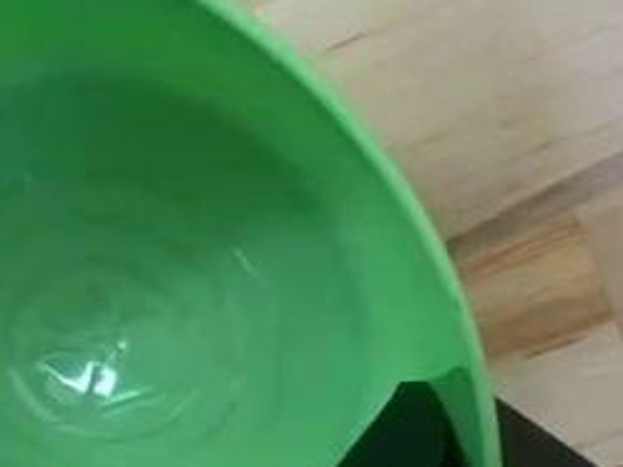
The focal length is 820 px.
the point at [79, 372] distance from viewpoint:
0.13 m
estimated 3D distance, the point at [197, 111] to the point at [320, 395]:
0.05 m
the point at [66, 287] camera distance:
0.13 m
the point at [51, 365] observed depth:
0.13 m
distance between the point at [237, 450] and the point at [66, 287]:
0.04 m
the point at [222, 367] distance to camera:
0.13 m
